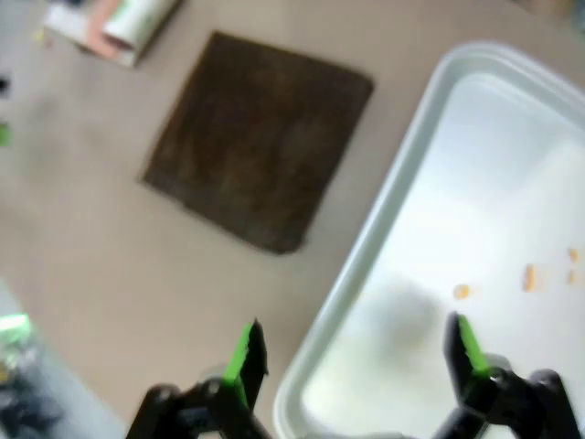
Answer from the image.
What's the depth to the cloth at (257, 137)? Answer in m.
0.256m, roughly.
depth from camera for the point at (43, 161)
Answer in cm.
33.9cm or so.
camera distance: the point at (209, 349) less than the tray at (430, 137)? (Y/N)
N.
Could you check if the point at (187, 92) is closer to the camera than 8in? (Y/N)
N.
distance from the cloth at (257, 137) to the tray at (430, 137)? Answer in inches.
My estimate is 5.2in.
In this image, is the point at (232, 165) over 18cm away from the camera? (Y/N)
Y.
